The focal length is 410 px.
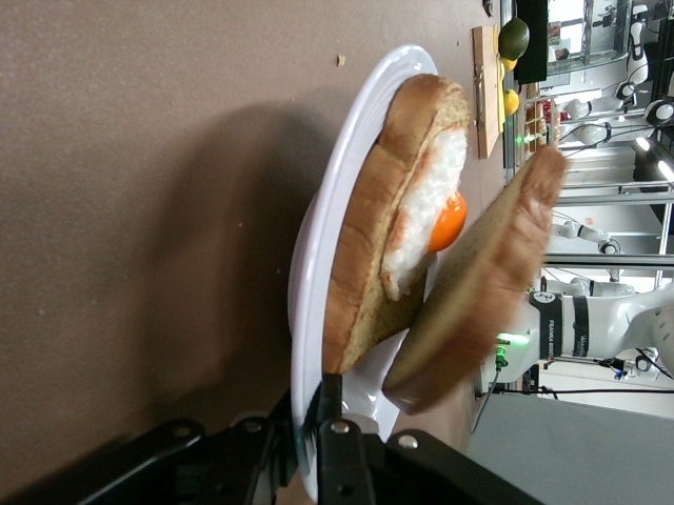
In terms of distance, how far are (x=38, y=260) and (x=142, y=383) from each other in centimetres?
4.7

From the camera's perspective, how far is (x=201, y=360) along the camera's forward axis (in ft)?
0.470

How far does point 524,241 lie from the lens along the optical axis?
5.40 inches

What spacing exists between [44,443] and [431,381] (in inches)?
4.36

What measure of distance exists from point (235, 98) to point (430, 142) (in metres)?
0.077

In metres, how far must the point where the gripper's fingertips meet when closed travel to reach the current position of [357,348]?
0.030

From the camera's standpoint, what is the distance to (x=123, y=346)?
4.60 inches

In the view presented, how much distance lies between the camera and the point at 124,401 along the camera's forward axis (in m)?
0.117

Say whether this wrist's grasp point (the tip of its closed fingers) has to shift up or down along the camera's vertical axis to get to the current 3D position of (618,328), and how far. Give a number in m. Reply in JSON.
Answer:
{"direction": "down", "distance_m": 0.060}

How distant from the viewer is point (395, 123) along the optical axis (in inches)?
5.85

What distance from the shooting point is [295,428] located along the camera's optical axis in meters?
0.126

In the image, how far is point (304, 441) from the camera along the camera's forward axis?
0.428 ft

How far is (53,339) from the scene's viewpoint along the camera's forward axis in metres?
0.100

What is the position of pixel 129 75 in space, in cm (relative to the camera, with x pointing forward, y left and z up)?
(11.7, 6.1, 5.3)

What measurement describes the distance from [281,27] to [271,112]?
42 mm

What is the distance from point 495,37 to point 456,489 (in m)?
0.982

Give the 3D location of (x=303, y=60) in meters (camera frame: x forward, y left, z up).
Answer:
(0.203, 0.018, 0.098)

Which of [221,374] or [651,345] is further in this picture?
[651,345]

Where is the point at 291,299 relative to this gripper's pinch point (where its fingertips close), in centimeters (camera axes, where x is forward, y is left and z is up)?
(0.3, 1.0, 4.5)

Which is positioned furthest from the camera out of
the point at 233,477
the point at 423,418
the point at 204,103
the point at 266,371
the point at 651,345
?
the point at 651,345

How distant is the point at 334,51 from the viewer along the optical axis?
0.767ft

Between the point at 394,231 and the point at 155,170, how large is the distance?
0.084 m

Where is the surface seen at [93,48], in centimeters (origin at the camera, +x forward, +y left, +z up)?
(10.8, 6.6, 5.6)

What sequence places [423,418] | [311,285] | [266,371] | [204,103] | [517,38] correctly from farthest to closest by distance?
[517,38], [423,418], [266,371], [204,103], [311,285]

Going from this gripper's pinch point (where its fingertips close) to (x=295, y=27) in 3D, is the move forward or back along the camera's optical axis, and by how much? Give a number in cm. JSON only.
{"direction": "forward", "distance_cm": 3.2}

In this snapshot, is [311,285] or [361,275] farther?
[361,275]
